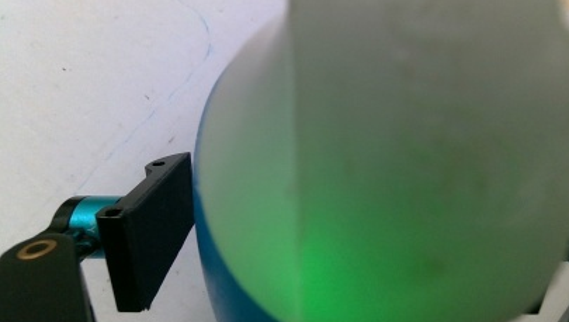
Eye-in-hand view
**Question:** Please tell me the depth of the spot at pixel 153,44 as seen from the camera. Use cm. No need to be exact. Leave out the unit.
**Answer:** 24

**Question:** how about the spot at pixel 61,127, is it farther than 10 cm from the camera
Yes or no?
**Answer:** yes

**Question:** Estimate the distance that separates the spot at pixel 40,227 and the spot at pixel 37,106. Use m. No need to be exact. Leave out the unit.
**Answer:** 0.09

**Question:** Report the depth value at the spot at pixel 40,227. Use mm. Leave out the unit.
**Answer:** 215

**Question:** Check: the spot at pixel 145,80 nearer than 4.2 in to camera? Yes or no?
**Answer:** no

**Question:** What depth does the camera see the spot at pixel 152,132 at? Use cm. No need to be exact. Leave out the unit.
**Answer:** 23

